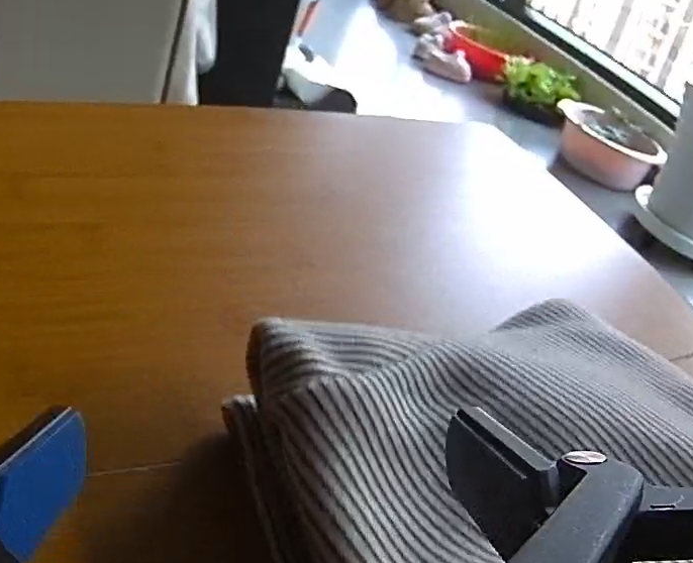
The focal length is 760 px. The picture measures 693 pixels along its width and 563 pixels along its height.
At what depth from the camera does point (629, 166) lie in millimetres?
2116

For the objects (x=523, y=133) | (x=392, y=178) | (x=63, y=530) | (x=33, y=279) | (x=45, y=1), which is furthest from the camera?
(x=523, y=133)

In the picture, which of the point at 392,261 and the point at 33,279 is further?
the point at 392,261

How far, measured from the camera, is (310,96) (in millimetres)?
1853

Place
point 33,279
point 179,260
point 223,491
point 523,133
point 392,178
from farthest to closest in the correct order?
point 523,133, point 392,178, point 179,260, point 33,279, point 223,491

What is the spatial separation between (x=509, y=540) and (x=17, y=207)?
0.280 meters

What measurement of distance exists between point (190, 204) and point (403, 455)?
0.681 feet

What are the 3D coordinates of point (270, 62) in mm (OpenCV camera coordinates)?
(-150, -445, 1483)

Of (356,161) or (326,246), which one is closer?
(326,246)

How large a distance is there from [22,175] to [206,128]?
0.431 feet

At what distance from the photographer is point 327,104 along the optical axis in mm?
1876

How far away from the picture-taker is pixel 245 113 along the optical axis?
1.572ft

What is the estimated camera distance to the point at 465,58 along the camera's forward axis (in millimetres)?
2606

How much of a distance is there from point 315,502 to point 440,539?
35 millimetres

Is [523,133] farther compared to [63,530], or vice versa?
[523,133]

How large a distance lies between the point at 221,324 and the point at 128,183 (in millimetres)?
112

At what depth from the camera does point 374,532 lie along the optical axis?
0.190 meters

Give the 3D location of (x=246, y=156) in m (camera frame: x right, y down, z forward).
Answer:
(-0.058, -0.073, 0.434)

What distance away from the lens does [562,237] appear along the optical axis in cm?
47.6

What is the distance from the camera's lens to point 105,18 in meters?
0.760

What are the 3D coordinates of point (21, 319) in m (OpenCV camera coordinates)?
(-0.123, 0.016, 0.270)

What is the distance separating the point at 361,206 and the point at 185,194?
0.101 m

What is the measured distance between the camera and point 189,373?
278mm
